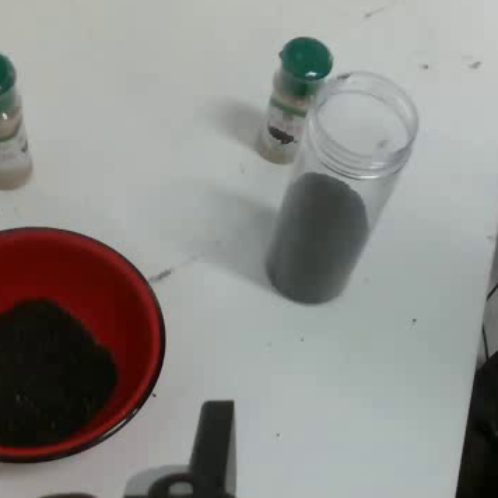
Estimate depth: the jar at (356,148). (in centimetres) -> 46.2 centimetres
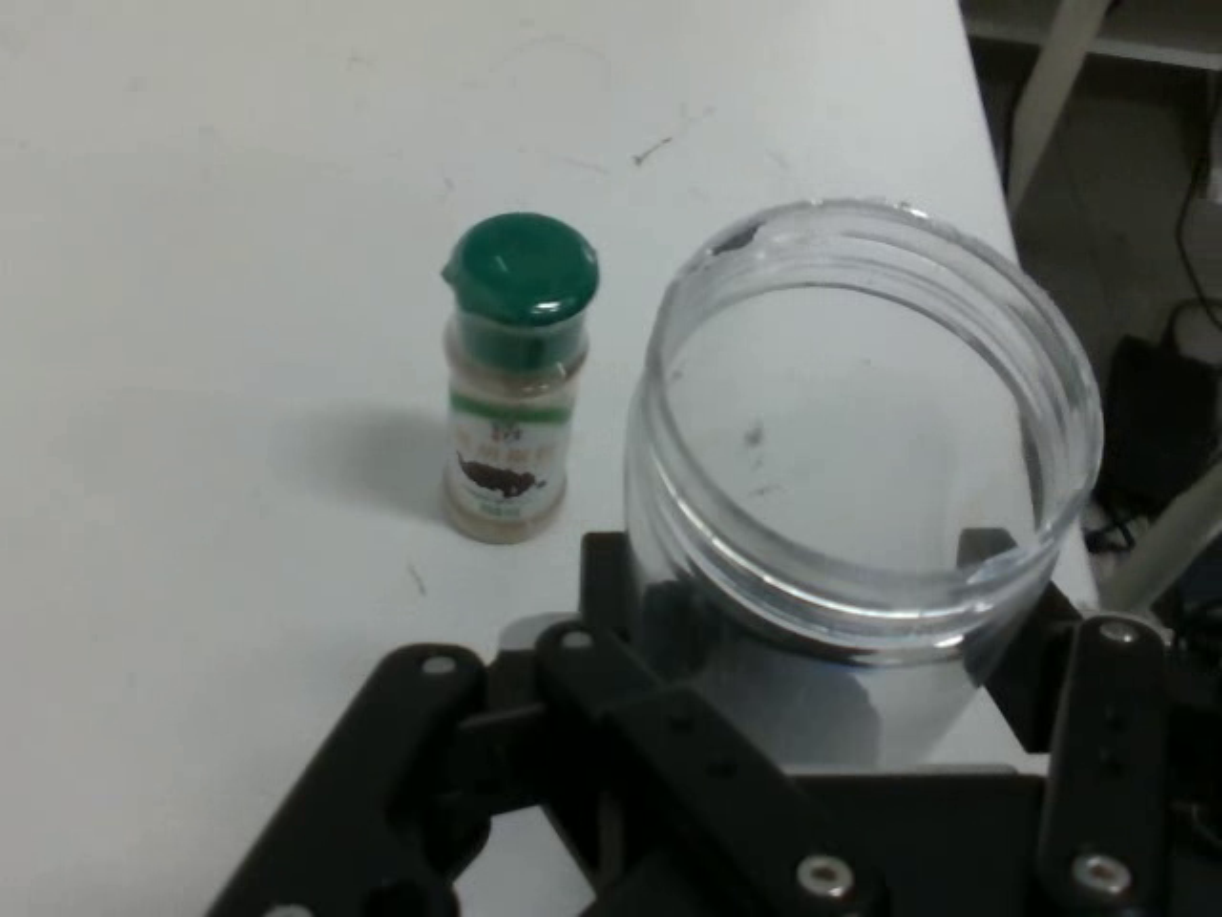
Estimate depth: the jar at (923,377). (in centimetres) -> 18.4 centimetres
